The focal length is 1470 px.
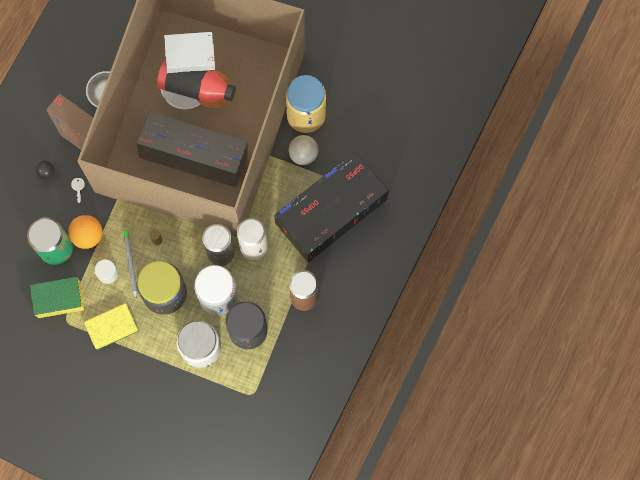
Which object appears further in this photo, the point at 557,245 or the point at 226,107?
the point at 557,245

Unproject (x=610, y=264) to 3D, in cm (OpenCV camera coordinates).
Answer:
(73.9, 6.2, 374.0)

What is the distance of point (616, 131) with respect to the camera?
3.819 m

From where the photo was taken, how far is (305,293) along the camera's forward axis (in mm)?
2677

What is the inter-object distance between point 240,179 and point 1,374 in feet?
1.926

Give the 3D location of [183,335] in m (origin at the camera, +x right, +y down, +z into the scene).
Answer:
(-0.250, 0.175, 2.698)

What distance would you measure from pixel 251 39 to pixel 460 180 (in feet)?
3.368

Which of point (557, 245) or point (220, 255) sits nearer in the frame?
point (220, 255)

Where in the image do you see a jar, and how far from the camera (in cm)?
(306, 103), 275.3 cm

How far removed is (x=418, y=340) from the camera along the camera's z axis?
3694 millimetres

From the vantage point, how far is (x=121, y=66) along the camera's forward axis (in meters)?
2.734

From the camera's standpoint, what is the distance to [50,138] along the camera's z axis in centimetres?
288.2

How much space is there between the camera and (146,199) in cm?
276.9

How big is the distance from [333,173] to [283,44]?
303 millimetres

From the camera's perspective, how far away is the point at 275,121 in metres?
2.797

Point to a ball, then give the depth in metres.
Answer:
(45, 170), 2.832 metres

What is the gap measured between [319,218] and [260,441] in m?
0.432

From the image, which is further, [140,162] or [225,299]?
[140,162]

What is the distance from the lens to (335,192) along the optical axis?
2.784 meters
